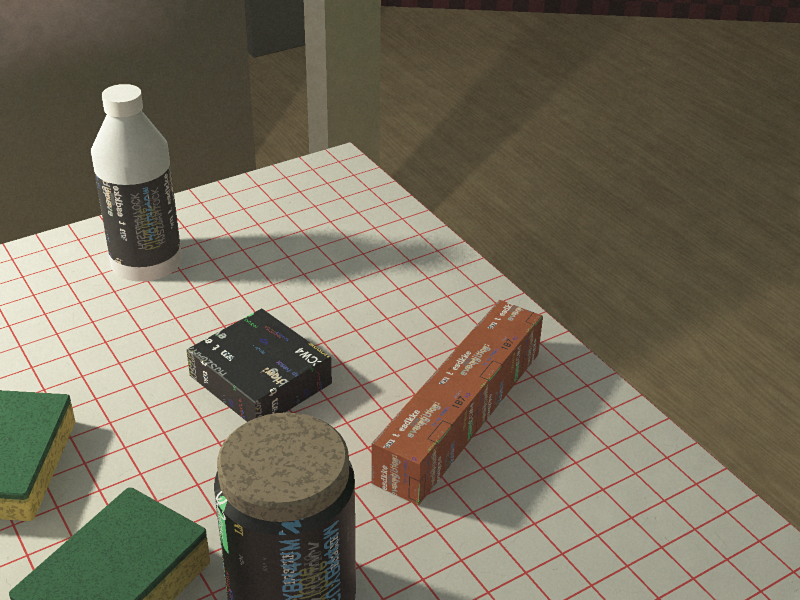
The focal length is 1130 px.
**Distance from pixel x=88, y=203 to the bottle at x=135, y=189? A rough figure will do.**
46 centimeters

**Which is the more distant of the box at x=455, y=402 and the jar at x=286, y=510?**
the box

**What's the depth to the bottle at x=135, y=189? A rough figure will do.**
90 centimeters

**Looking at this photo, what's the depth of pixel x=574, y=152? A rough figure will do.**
298 centimeters

